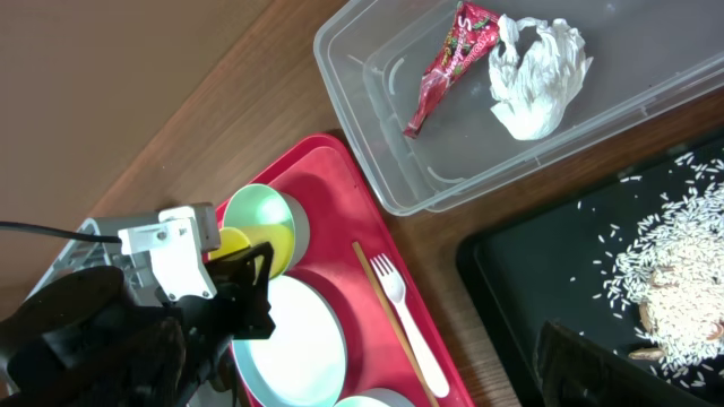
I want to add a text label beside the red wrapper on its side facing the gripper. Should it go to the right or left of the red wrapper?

Left

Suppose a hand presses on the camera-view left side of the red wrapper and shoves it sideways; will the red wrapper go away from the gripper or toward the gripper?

Away from the gripper

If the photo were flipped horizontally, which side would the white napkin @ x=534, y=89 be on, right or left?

Left

